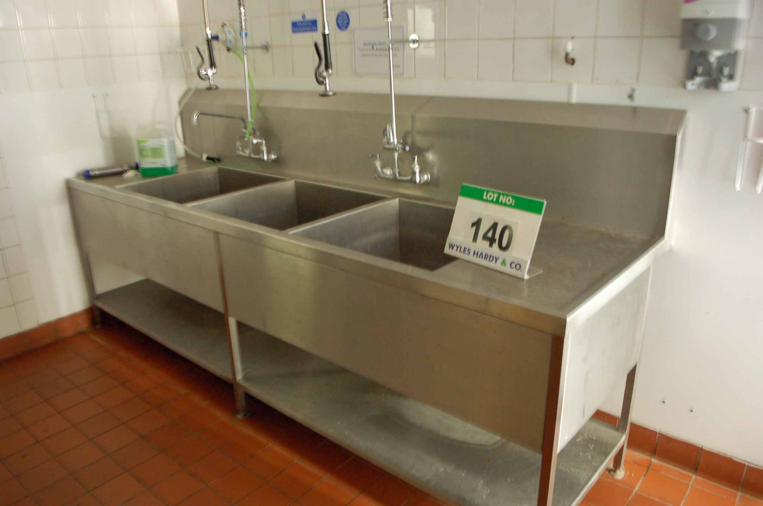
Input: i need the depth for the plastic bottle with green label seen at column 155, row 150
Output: approx. 4.522 meters
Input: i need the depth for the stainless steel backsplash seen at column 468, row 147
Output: approx. 3.580 meters
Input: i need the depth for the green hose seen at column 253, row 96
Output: approx. 4.492 meters
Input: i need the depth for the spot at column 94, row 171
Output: approx. 4.511 meters
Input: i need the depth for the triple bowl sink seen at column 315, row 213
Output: approx. 4.201 meters
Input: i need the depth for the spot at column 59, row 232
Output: approx. 4.599 meters
